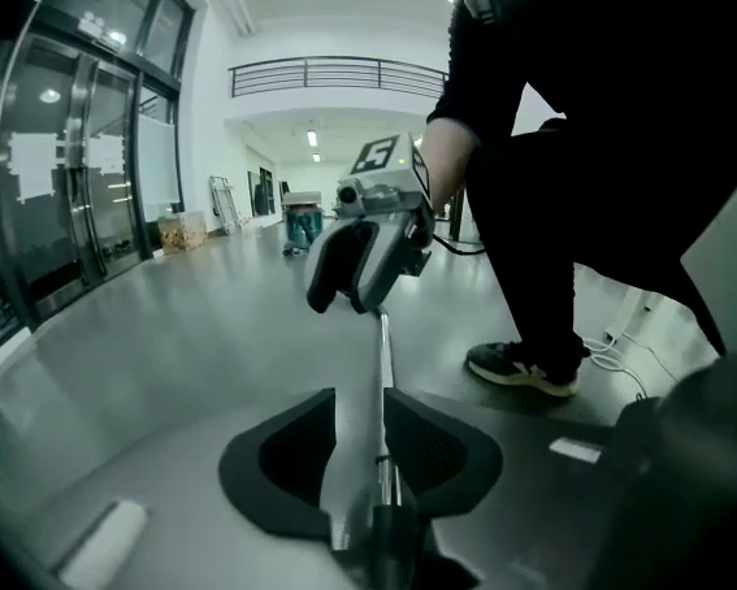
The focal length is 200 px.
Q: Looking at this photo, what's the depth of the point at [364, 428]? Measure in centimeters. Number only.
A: 32.9
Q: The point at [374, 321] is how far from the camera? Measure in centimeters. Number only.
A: 65.6
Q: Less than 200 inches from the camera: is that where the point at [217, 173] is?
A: Yes.
